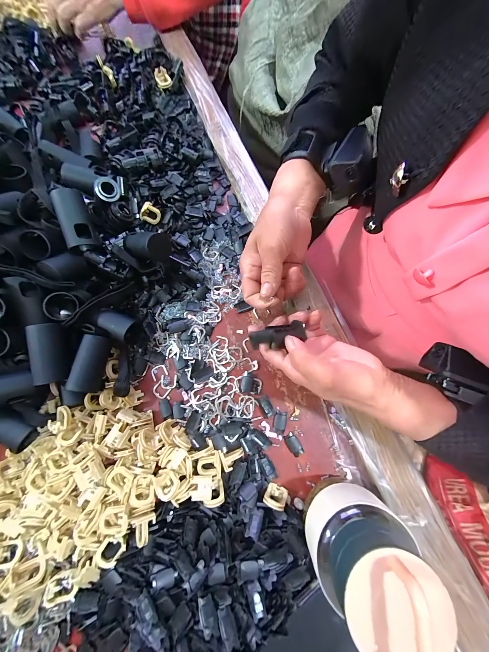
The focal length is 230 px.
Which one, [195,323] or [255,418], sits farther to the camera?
[195,323]

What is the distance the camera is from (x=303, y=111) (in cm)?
24.9

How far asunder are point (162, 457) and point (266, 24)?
59.5 centimetres

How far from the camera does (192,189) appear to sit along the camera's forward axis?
33.5 centimetres

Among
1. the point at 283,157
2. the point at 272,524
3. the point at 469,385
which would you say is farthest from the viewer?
the point at 283,157

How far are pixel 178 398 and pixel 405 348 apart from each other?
0.267 metres

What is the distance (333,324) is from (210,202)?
24.5cm

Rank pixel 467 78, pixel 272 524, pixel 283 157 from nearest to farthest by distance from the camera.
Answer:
pixel 467 78 → pixel 272 524 → pixel 283 157

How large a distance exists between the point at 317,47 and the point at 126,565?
25.43 inches

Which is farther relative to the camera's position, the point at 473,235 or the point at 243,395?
the point at 243,395

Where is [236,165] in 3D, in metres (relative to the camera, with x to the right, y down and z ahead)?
(-0.012, -0.237, 0.345)

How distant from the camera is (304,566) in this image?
211mm

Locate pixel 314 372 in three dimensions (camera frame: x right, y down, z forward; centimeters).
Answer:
(5.6, 3.8, 18.8)

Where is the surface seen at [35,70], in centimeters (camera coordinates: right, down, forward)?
(-39.1, -48.0, 43.9)

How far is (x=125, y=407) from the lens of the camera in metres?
0.268

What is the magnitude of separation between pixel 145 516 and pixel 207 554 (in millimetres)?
68

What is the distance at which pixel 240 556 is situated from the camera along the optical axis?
0.209 m

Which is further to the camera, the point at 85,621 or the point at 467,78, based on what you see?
the point at 85,621

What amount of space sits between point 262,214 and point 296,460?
0.853 feet

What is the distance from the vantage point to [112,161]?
12.68 inches

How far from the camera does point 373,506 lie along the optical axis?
0.183m

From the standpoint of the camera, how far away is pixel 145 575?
211mm

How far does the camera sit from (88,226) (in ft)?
0.852
